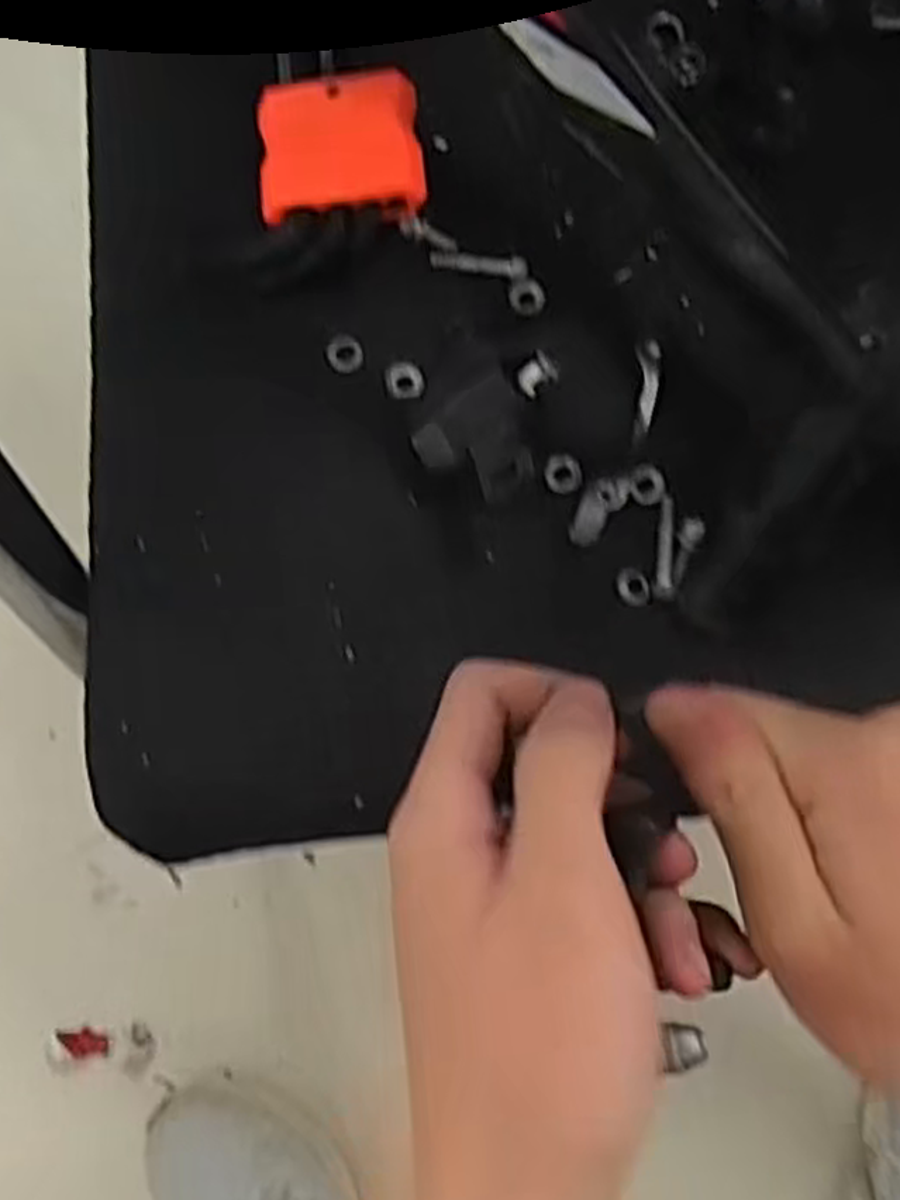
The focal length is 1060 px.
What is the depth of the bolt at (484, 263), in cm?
36.3
